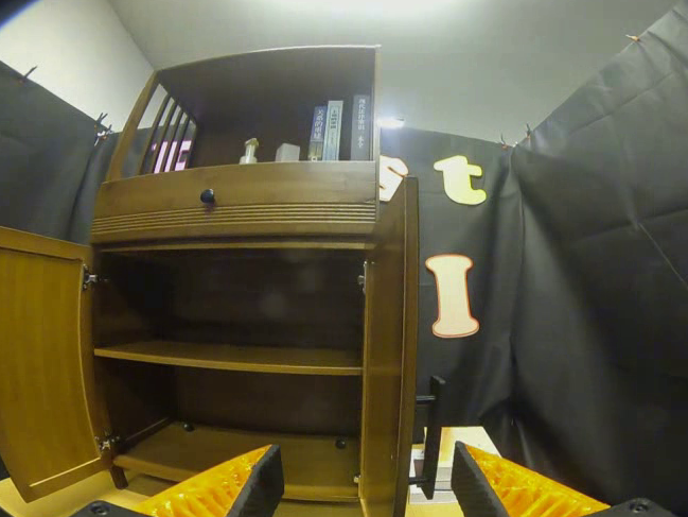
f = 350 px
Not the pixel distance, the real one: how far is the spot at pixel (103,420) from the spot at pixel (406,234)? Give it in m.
0.683 metres

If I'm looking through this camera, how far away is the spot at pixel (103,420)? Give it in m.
0.474 metres

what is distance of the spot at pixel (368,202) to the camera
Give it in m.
0.536 metres

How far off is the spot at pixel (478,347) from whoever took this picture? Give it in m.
1.053 metres

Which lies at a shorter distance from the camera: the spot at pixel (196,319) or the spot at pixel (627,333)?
The spot at pixel (627,333)

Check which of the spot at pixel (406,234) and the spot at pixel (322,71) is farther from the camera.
The spot at pixel (322,71)

